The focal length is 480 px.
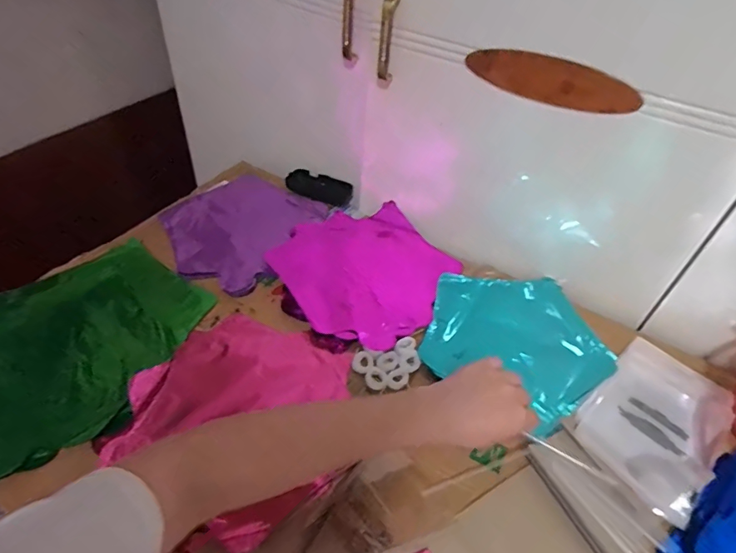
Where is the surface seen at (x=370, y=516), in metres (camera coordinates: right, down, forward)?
(0.003, 0.229, 0.457)

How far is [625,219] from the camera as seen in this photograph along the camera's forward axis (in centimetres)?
64.6

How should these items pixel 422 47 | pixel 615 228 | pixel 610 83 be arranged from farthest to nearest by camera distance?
pixel 615 228, pixel 422 47, pixel 610 83

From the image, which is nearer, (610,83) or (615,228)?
(610,83)

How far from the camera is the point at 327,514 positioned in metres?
0.459

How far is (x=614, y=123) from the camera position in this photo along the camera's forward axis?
591mm

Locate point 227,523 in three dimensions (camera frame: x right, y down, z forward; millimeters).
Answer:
(-129, 227, 440)

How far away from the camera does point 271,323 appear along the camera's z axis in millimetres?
602

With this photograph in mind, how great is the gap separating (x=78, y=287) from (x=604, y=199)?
70.0 cm

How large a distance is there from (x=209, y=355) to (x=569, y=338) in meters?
0.450

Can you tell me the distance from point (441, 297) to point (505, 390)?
23.8 cm

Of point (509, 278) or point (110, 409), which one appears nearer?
point (110, 409)

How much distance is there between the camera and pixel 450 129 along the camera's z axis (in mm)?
667

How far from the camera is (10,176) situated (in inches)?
35.99

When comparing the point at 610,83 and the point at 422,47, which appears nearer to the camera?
the point at 610,83

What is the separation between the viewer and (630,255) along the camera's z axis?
0.658 meters

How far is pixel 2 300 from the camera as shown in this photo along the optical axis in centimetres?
60.1

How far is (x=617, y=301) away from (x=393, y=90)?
0.433m

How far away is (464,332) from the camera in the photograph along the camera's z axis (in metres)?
0.610

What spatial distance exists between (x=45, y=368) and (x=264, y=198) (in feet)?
1.257

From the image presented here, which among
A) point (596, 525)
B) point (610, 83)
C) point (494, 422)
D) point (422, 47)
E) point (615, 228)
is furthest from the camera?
point (615, 228)

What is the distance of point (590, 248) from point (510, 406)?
384 millimetres

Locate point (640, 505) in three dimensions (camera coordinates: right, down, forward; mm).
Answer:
(270, 228, 475)
